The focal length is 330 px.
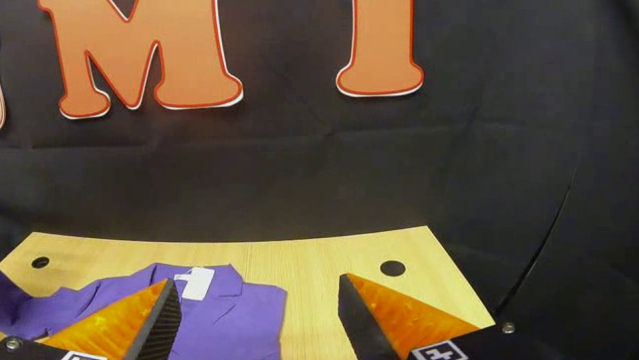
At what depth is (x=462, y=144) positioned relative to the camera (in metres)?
0.59

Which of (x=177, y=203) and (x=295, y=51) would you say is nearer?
(x=295, y=51)

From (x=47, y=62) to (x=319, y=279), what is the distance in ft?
2.21

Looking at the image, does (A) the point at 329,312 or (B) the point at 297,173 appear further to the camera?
(B) the point at 297,173

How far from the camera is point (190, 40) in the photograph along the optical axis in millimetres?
389

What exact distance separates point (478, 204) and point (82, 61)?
0.87 metres

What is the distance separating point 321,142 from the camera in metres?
0.54

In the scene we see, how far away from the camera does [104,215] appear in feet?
1.92

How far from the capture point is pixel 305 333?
17.94 inches

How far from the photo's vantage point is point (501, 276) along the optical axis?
0.84 m

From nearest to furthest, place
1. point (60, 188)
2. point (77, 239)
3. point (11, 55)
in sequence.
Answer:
point (11, 55)
point (60, 188)
point (77, 239)

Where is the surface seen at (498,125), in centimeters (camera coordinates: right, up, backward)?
(37.6, 11.3, -57.3)

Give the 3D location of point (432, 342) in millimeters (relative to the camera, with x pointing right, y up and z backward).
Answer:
(42, -63, -92)

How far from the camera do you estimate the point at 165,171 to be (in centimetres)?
53.2

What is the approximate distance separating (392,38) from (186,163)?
423 mm

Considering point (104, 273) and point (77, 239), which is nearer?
point (104, 273)

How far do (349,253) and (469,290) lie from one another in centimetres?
27.1

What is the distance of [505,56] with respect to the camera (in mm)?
484

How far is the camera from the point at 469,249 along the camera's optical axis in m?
0.77

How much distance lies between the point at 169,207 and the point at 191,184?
9.1 centimetres

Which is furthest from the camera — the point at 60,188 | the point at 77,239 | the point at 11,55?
the point at 77,239

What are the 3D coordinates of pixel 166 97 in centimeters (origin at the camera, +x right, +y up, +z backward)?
(-23.4, 14.5, -43.7)

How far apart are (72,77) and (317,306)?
0.61 m
